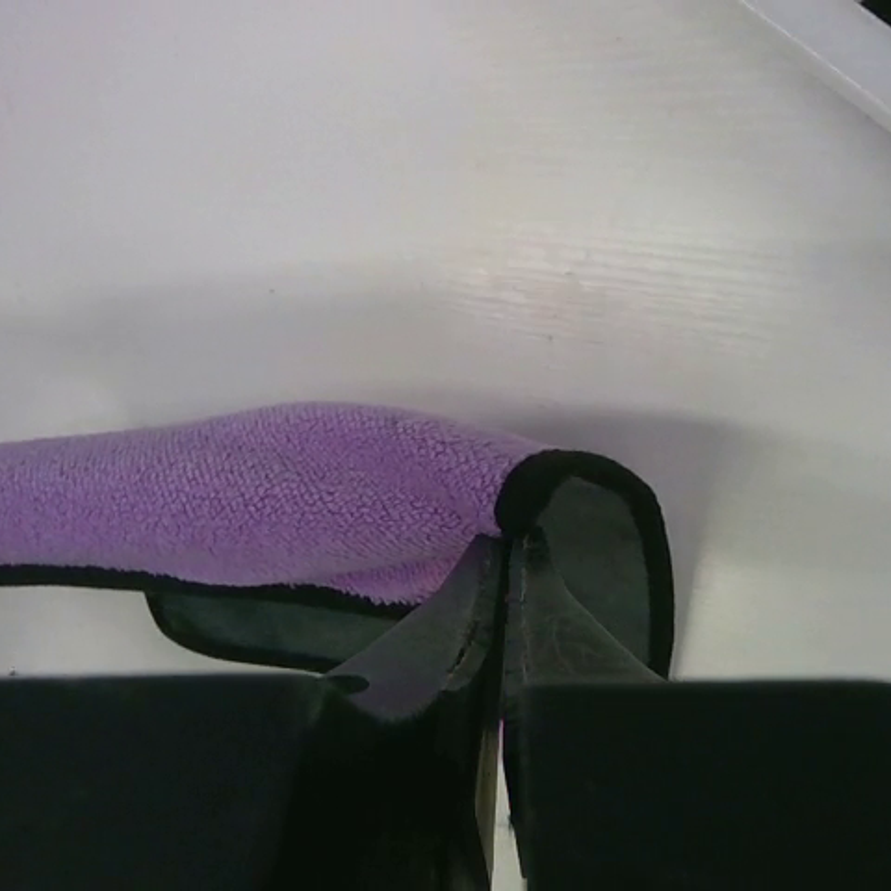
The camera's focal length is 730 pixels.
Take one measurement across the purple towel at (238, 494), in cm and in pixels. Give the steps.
True span ≈ 4.2 cm
Endpoints: (231, 585), (245, 412)
Apparent span = √((245 − 231)² + (585 − 412)²) = 174 px
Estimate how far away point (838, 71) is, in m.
0.15
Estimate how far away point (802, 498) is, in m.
0.25
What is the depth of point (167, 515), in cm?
17.0
